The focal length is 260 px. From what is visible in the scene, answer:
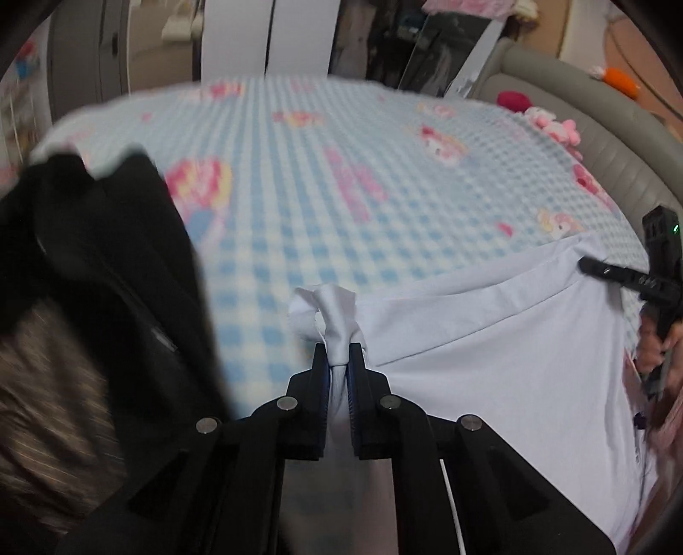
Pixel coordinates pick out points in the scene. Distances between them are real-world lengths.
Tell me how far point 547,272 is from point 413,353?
200mm

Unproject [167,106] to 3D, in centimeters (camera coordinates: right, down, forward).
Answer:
(-45.4, -48.3, 48.7)

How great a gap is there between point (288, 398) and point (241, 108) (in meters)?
0.673

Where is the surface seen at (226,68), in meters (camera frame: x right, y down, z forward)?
(-0.627, -1.251, 1.057)

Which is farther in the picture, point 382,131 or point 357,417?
point 382,131

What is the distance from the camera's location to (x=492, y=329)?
18.5 centimetres

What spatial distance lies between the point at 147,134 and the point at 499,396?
0.673 meters

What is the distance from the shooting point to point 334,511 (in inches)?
4.27

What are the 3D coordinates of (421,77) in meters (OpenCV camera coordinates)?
(0.633, -1.492, 1.398)

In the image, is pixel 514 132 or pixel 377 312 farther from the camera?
pixel 514 132

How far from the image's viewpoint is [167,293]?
14.4 cm

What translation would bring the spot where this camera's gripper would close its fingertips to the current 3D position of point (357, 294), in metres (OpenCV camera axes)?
(0.018, -0.027, 0.072)

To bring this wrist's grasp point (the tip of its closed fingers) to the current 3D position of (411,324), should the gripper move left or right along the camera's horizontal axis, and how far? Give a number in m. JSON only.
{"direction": "right", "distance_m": 0.054}

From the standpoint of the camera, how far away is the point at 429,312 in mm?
184

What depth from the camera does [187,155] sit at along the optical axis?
0.336 meters

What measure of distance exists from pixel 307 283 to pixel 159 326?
0.409 ft

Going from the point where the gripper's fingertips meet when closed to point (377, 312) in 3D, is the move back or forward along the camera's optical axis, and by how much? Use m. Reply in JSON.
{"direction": "forward", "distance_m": 0.047}

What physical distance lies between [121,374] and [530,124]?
3.323ft

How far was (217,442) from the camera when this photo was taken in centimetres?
5.9

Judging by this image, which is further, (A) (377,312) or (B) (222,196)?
(B) (222,196)

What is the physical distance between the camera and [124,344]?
9.8 centimetres

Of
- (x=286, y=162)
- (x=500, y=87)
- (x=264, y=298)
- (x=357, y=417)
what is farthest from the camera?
(x=500, y=87)

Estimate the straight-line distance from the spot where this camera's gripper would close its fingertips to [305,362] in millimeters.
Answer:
48

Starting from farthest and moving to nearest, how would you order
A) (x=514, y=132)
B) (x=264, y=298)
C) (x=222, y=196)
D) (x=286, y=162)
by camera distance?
(x=514, y=132), (x=286, y=162), (x=222, y=196), (x=264, y=298)

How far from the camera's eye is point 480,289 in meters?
0.202

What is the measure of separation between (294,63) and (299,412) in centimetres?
173.6

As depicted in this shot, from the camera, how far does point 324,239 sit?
0.257 meters
